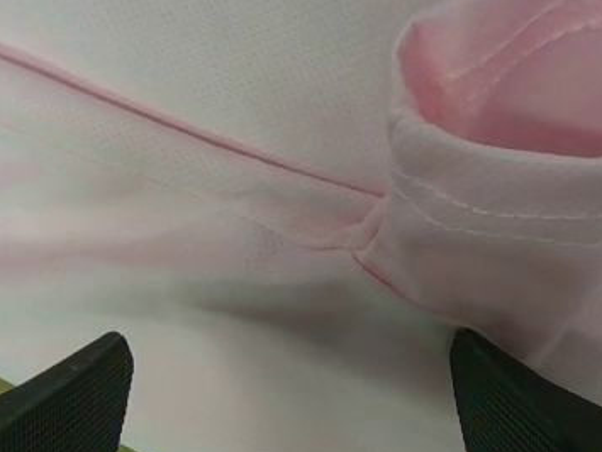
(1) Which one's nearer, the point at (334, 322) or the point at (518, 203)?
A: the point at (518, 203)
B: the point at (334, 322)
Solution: A: the point at (518, 203)
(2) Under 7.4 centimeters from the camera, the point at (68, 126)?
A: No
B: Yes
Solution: A: No
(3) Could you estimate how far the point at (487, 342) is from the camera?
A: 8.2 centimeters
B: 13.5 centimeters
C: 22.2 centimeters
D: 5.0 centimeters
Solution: B: 13.5 centimeters
